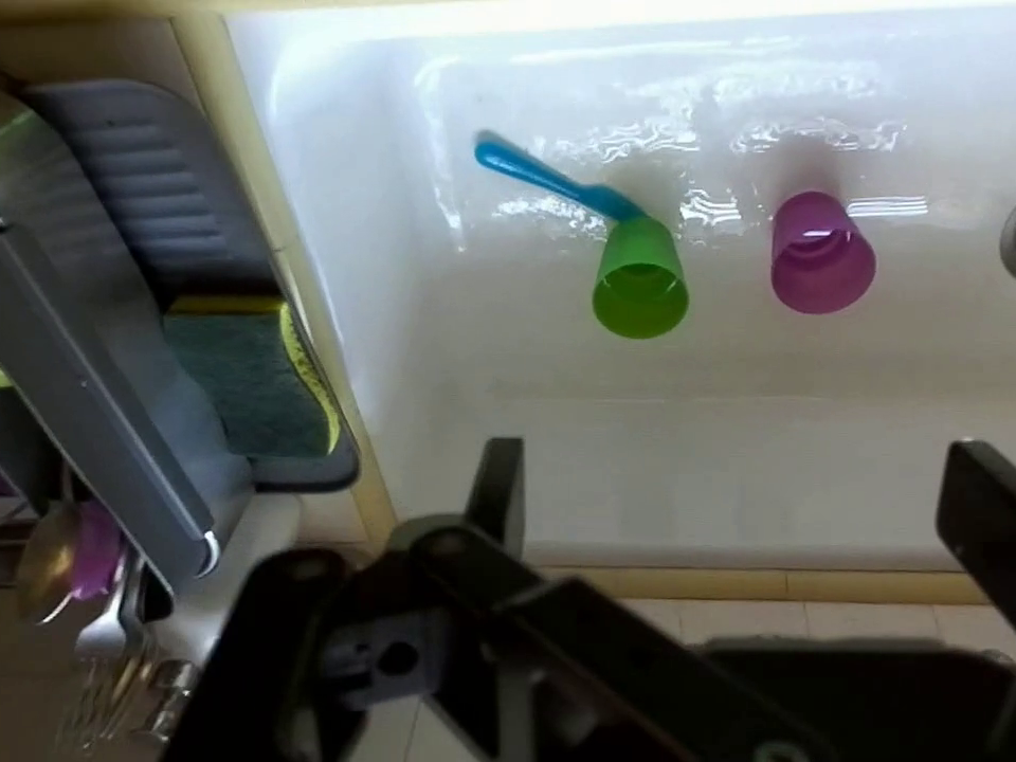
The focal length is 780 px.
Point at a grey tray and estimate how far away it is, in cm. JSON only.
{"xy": [137, 170], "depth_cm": 42.4}
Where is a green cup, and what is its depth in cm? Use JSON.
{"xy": [640, 252], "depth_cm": 61.6}
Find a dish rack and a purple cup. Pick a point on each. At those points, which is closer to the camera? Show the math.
Dish rack: pixel (82, 370), depth ~ 38.9 cm
Purple cup: pixel (820, 258), depth ~ 58.5 cm
Depths: 38.9 < 58.5
Closer: dish rack
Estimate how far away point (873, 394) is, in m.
0.76
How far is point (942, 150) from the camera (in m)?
0.60
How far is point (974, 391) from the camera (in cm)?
74.4
